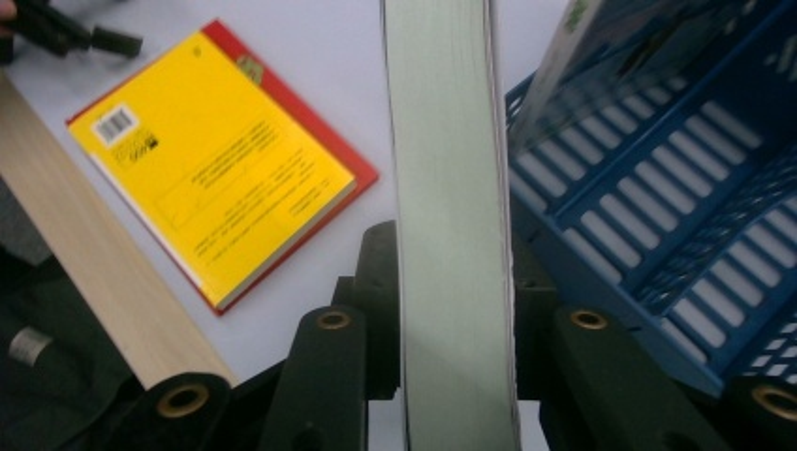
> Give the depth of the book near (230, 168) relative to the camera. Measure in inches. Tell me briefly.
The book near (230, 168) sits 13.4 in from the camera.
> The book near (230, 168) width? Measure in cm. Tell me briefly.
The estimated width of the book near (230, 168) is 17.2 cm.
